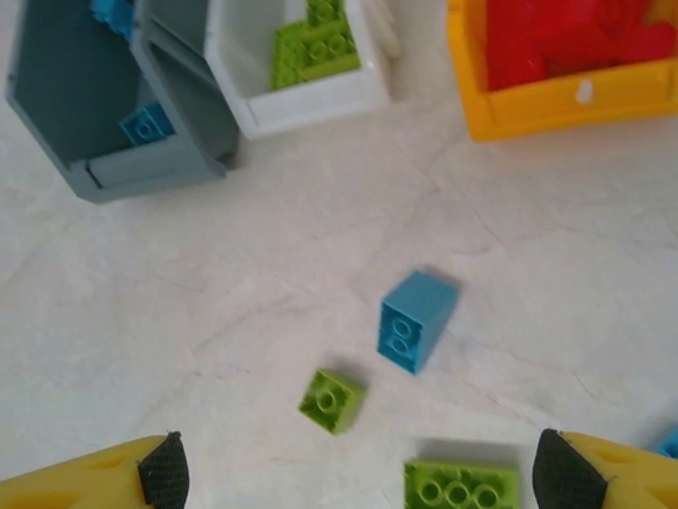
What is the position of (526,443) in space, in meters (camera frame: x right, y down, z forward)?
(0.108, 0.109, 0.275)

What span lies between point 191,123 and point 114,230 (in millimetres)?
173

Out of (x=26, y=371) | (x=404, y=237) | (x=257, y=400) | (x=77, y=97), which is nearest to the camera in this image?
(x=404, y=237)

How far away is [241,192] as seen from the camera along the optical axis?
1.365ft

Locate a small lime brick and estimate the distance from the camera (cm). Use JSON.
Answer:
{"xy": [330, 401], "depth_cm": 32.1}

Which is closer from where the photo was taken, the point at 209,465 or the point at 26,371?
the point at 209,465

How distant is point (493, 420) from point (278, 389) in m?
0.154

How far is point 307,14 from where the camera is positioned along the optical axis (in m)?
0.388

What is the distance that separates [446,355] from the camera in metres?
0.308

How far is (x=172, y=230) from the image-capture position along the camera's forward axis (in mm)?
445

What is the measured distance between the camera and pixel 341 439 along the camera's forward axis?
0.328 metres

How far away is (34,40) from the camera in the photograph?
1.357 ft

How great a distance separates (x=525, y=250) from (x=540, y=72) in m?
0.104

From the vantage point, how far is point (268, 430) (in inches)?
14.03

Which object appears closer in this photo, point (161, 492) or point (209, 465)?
point (161, 492)

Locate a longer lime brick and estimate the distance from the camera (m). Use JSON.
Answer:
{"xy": [460, 493], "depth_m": 0.271}

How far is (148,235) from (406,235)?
25.2 centimetres

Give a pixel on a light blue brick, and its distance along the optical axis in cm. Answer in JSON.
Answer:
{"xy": [416, 321], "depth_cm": 28.2}

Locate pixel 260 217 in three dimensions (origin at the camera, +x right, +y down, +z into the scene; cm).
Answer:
(-6.3, -3.0, 40.1)

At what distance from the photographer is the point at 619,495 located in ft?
0.209
